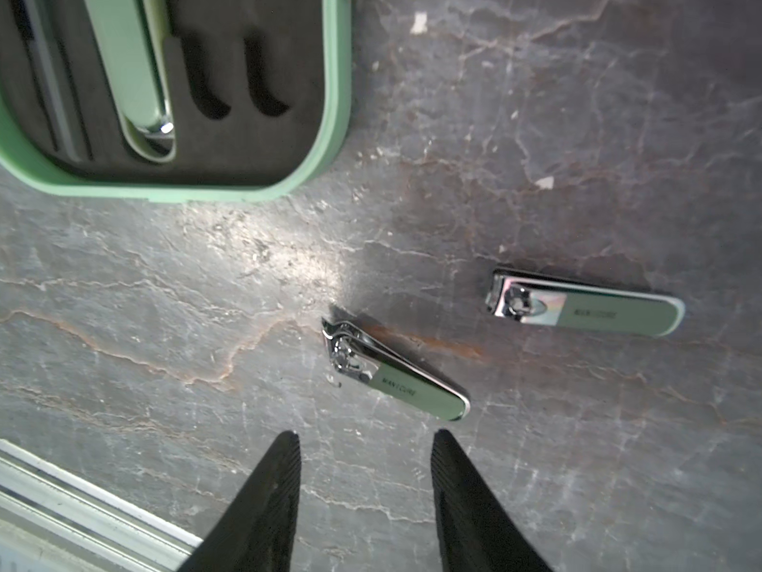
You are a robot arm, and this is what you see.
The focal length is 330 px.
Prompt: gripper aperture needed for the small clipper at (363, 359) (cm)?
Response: 1.5 centimetres

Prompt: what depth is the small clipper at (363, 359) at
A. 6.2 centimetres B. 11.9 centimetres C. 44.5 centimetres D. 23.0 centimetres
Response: B. 11.9 centimetres

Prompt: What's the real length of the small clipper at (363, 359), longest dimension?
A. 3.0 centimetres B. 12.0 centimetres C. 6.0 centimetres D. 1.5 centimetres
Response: C. 6.0 centimetres

